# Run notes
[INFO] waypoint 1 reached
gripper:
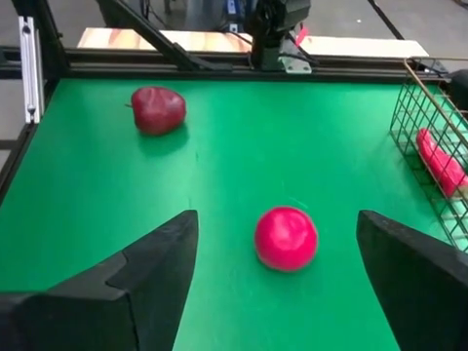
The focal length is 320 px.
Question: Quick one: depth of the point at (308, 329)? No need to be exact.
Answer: 13 inches

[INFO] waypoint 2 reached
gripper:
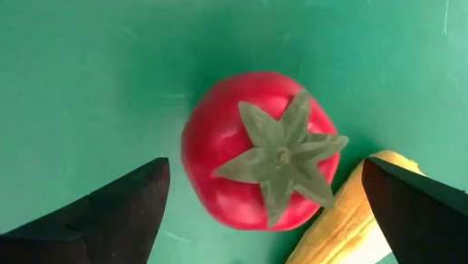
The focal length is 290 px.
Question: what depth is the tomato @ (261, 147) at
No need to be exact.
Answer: 4 inches

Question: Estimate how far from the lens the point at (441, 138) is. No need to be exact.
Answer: 7 inches

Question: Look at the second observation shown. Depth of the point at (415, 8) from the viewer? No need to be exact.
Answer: 6 inches

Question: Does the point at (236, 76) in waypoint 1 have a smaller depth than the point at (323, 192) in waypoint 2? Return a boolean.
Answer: false

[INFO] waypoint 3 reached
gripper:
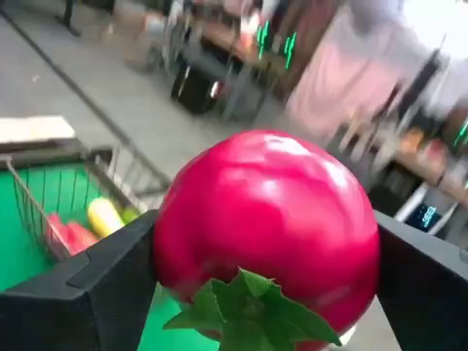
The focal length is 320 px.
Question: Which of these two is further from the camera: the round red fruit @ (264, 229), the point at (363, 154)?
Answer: the point at (363, 154)

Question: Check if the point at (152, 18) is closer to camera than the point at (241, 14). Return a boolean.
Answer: false

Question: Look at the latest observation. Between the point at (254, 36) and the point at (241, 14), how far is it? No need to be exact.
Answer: 17 inches

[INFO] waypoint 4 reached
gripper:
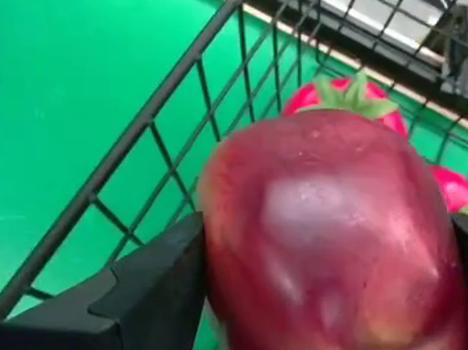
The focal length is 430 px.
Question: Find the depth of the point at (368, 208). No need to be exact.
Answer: 3 inches

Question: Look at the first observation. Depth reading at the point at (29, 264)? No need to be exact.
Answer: 14 inches

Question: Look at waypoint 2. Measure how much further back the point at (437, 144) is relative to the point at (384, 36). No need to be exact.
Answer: 1 inch

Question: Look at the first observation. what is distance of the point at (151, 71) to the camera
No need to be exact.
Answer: 22 inches

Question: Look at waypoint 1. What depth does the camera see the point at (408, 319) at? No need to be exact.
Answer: 3 inches

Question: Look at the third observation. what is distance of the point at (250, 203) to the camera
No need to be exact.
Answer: 3 inches

